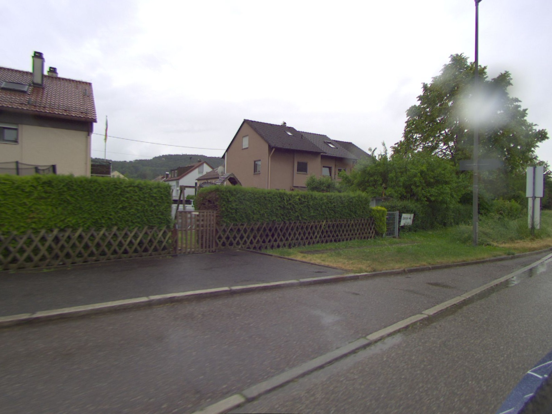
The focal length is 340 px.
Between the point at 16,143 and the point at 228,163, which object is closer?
the point at 16,143

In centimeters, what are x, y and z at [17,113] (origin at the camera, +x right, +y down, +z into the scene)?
(-1305, -453, 1678)

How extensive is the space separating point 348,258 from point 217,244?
10.9ft

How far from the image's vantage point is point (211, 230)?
8.52 meters

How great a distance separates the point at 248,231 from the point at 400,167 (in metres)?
11.5

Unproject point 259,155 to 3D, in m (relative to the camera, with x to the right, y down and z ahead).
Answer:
(-1.61, -4.80, 32.87)

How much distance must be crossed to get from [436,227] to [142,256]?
48.0ft

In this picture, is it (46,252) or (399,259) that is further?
(399,259)

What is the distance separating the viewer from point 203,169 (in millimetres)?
69644

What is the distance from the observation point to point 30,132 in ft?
56.1

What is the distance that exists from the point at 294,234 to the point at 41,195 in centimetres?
647

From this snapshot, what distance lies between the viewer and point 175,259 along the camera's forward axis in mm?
7414

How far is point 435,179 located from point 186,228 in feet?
40.0

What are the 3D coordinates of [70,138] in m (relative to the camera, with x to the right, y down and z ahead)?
(-11.14, -3.59, 18.10)

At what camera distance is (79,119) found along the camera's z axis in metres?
17.7

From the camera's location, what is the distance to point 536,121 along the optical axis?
22.2 metres

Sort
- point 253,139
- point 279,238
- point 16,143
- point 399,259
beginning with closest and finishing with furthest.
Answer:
point 399,259, point 279,238, point 16,143, point 253,139

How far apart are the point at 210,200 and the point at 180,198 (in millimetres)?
5173

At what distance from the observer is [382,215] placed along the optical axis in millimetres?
13208

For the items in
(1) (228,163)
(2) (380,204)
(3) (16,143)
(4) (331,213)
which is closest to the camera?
(4) (331,213)

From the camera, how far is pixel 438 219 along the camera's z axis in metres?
17.2

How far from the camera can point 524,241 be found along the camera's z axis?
13253 mm

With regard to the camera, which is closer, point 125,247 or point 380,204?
point 125,247
